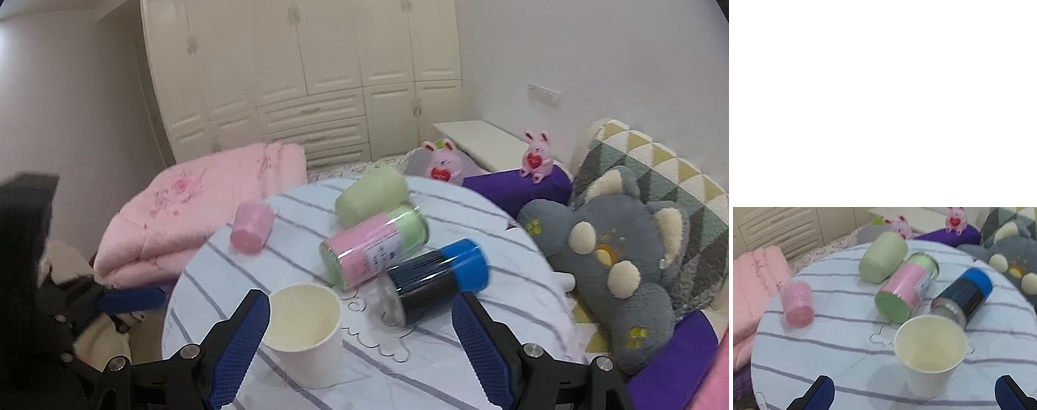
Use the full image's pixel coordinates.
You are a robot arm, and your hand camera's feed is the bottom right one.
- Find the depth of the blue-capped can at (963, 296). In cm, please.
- ~28.1 cm
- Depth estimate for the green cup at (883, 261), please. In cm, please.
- ~36.9 cm
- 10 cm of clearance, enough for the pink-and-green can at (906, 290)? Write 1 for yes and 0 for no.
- 1
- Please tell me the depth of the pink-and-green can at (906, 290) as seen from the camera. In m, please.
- ~0.293 m
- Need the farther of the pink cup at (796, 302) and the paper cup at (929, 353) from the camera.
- the pink cup
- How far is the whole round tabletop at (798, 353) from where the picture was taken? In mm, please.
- ~279 mm
